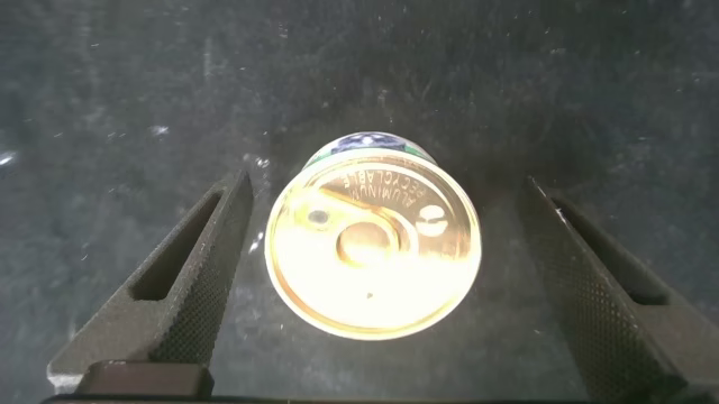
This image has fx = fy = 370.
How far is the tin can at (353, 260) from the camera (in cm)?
11.1
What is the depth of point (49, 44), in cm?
12.2
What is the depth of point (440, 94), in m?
0.125
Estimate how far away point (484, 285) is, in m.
0.157
